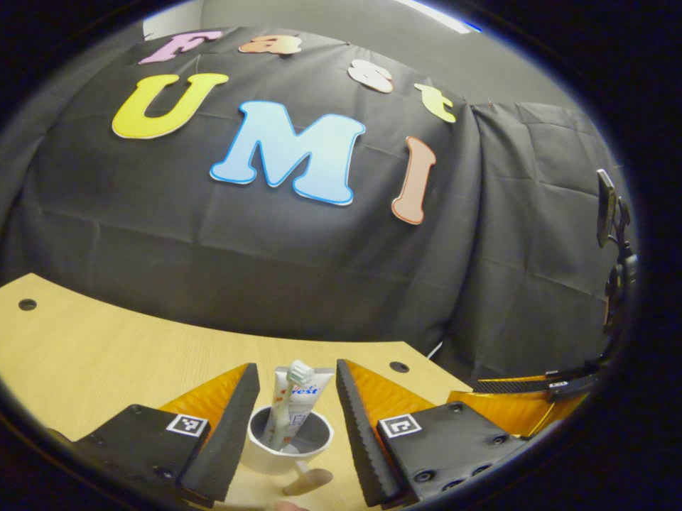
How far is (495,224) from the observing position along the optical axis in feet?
2.806

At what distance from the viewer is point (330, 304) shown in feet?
2.381

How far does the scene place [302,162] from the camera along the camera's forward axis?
63.5 centimetres

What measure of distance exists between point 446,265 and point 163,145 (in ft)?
3.697

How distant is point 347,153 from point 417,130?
387 millimetres

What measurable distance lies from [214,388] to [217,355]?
0.403 metres

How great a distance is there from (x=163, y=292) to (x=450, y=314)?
1134 millimetres

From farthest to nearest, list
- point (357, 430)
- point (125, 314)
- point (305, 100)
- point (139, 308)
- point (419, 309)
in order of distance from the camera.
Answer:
point (419, 309)
point (305, 100)
point (139, 308)
point (125, 314)
point (357, 430)

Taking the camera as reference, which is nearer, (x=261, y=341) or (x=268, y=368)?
(x=268, y=368)

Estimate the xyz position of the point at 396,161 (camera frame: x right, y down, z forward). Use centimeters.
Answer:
(21.0, -38.1, 74.2)

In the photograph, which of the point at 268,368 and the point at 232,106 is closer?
the point at 268,368

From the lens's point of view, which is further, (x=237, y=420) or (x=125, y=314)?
(x=125, y=314)

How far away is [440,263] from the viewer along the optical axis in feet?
2.887

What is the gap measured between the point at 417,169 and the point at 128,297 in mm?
1096

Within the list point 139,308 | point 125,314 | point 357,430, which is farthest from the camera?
point 139,308

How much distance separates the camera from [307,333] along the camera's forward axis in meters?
0.713

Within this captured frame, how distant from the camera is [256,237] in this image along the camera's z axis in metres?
0.604

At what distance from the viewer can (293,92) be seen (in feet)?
1.918

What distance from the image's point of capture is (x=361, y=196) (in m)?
0.709

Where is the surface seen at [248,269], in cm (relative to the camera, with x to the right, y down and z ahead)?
(-26.0, 4.4, 60.2)

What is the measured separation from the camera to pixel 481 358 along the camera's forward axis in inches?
28.00

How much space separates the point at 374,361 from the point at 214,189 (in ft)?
2.350

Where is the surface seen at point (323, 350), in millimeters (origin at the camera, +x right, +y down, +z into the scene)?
(-40, 297, 578)
